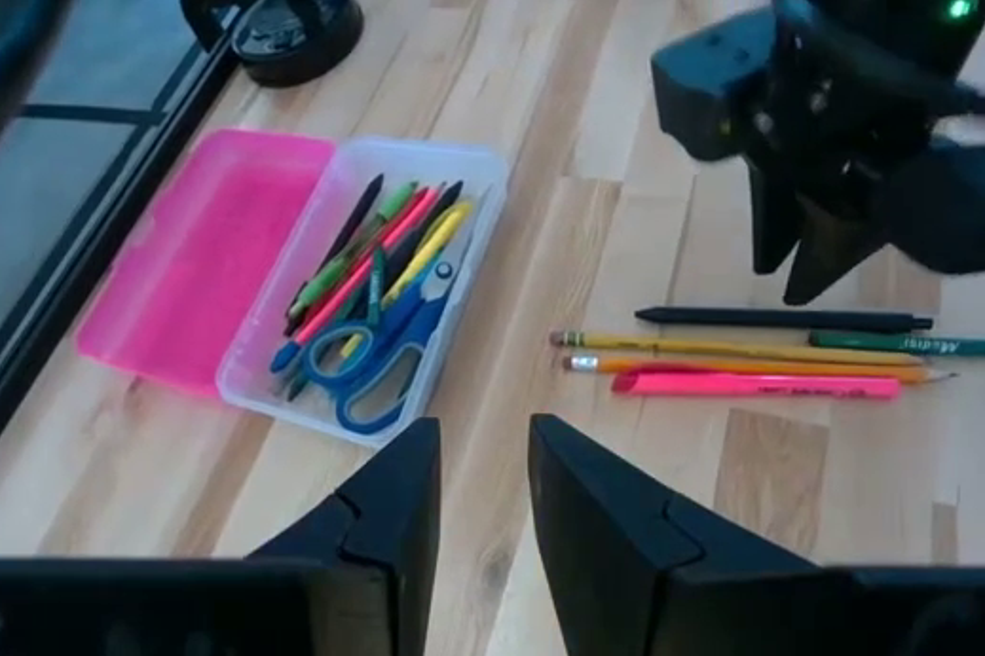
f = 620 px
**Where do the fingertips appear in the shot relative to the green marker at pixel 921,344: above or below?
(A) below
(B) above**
(A) below

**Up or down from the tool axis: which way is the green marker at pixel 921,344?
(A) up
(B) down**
(B) down

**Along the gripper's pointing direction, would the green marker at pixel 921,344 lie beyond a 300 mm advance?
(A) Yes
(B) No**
(B) No

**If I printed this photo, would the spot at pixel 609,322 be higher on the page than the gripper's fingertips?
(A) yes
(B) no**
(A) yes

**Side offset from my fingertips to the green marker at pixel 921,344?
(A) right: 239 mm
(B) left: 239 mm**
(A) right: 239 mm

